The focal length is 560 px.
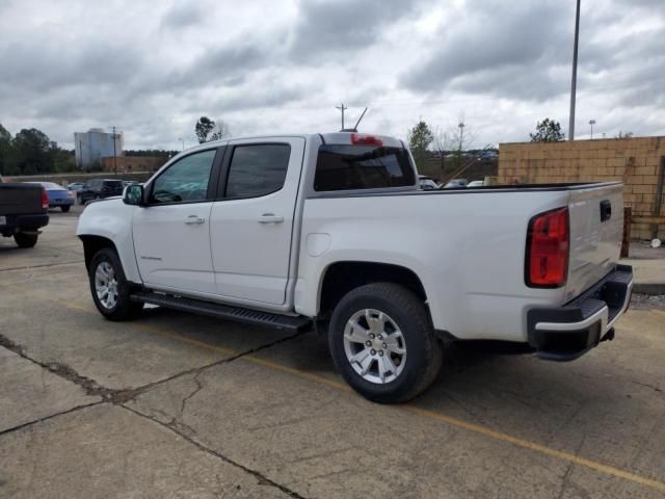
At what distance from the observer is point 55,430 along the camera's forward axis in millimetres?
3553

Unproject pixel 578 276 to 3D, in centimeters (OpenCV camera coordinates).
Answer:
(147, 16, 334)

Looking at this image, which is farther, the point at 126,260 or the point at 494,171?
the point at 494,171

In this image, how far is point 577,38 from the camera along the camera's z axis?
1848cm

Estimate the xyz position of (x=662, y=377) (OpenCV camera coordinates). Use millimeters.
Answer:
(2573, 1001, 4344)

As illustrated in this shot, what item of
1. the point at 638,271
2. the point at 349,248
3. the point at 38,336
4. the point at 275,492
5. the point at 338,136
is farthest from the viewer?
the point at 638,271

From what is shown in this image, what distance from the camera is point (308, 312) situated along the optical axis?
4188mm

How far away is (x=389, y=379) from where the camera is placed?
150 inches

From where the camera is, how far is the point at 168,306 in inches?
208

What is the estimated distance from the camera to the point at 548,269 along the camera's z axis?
3.08 metres

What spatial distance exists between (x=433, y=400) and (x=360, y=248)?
1.22m

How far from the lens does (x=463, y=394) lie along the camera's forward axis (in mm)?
4059

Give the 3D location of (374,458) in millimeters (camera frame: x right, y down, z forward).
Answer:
(239, 1187, 3158)

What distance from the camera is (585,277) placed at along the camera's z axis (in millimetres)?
3486

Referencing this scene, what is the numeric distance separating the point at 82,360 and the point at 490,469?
3.58 m

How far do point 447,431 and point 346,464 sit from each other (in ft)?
2.44

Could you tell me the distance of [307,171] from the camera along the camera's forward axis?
13.9ft

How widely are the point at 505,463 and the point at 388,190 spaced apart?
100.0 inches

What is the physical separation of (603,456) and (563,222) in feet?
4.42

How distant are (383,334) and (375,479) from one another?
107 cm

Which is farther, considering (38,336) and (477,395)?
(38,336)

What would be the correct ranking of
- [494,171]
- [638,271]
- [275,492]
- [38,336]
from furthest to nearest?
[494,171] > [638,271] > [38,336] > [275,492]
